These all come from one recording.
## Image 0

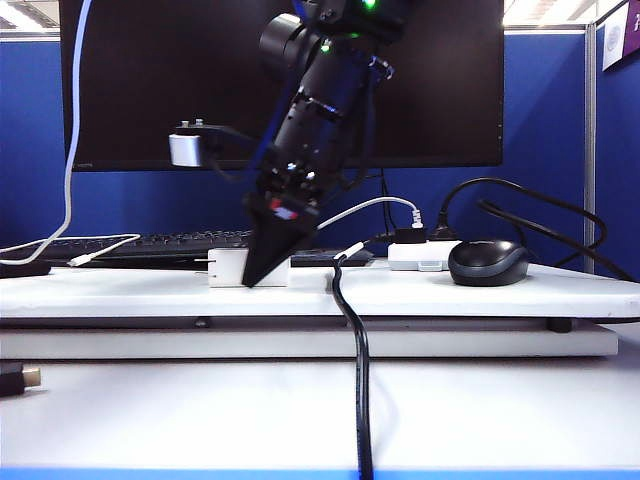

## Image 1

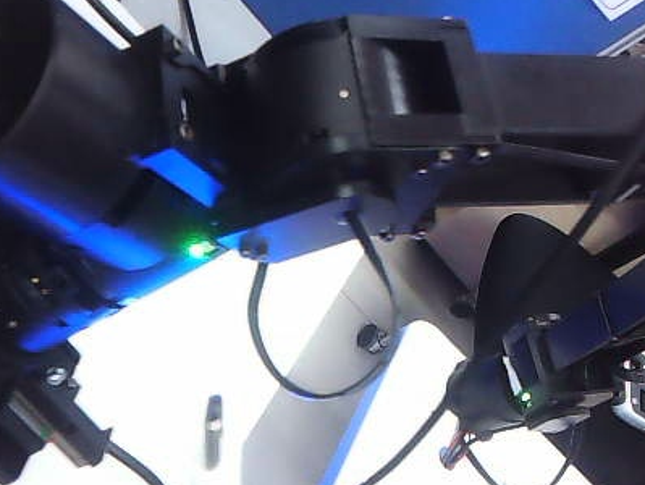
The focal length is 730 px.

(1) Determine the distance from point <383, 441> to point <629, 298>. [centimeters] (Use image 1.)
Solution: 22.5 cm
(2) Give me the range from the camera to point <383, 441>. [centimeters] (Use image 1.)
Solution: 58.6 cm
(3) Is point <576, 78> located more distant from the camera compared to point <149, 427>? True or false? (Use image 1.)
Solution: False
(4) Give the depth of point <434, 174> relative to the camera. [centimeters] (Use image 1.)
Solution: 22.5 cm
